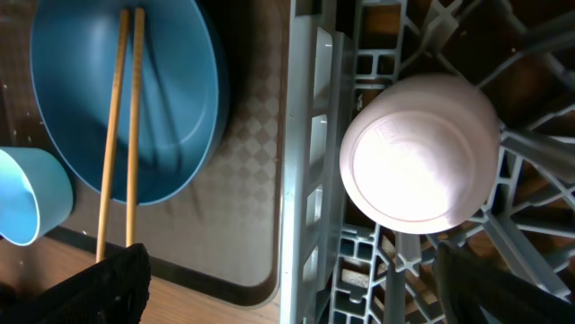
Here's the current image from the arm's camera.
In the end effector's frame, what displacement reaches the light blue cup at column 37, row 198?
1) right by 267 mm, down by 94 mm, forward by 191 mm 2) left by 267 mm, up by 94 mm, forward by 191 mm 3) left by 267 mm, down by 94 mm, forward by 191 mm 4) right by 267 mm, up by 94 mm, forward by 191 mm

3

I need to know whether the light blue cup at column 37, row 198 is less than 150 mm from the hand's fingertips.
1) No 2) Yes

1

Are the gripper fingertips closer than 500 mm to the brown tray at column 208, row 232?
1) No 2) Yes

2

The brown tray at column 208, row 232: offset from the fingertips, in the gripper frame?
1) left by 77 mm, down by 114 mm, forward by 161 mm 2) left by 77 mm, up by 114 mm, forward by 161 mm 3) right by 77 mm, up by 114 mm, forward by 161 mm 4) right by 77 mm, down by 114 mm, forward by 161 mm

1

